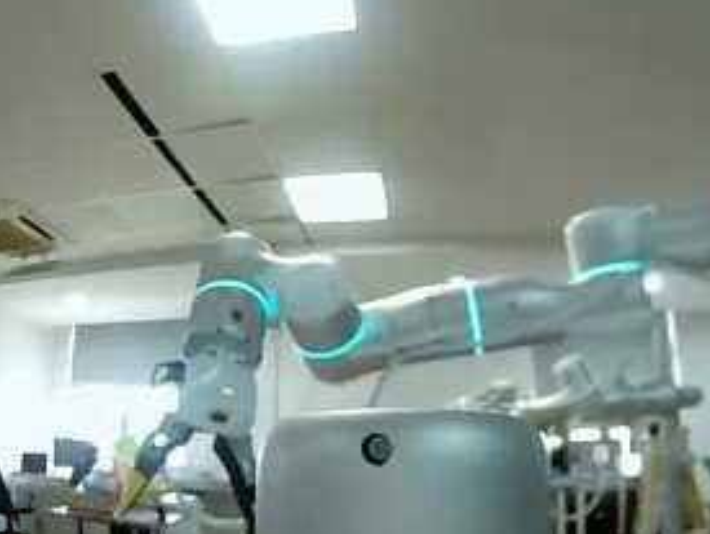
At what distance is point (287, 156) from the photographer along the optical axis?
10.162ft

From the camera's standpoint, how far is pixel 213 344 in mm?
595

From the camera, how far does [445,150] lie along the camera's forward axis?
304.8 cm

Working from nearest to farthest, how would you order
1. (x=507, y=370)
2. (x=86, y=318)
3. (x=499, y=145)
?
(x=499, y=145) → (x=507, y=370) → (x=86, y=318)

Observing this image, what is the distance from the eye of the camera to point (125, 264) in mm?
4303

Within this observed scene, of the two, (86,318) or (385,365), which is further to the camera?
(86,318)

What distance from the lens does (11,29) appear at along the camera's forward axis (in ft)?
6.15

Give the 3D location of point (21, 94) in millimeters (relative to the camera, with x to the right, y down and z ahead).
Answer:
(-1671, -933, 2292)

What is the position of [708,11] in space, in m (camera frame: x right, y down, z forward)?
(1.397, -1.149, 1.756)

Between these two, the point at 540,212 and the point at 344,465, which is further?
the point at 540,212

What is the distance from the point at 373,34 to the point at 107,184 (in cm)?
199.0

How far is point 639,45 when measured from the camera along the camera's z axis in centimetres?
205.4

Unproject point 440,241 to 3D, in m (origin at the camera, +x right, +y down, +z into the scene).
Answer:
(0.648, -0.204, 4.178)

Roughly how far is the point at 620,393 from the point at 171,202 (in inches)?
117.04

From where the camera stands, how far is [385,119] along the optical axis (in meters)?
2.79

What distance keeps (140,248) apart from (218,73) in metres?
2.32

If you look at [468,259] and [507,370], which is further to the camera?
[507,370]

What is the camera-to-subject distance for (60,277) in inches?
170.77

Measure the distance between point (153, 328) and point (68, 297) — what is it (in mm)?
932

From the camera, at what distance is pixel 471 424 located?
0.252 ft

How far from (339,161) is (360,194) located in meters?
0.39

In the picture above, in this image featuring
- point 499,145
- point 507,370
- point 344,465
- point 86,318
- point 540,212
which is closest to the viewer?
point 344,465

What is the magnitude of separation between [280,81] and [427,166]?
3.659ft
